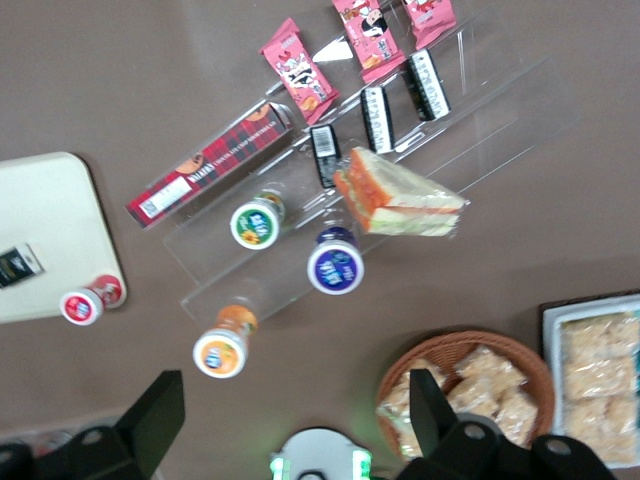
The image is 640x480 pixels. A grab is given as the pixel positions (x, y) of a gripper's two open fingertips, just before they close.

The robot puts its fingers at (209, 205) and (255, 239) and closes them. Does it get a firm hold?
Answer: No

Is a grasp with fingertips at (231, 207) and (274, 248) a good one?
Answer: Yes

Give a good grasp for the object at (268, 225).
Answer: [[236, 199], [283, 241]]

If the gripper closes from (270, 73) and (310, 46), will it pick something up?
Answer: Yes

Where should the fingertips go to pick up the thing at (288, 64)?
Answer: [[273, 76], [314, 53]]

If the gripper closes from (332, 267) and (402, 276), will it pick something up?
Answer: No

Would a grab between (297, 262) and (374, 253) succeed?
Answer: Yes

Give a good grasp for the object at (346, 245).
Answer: [[300, 257], [371, 262]]

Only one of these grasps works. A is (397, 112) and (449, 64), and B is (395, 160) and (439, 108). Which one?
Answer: A

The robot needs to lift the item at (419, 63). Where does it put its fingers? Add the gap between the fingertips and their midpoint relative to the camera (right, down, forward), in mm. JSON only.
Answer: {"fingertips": [[402, 97], [443, 78]], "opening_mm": 50, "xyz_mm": [114, -177, 446]}

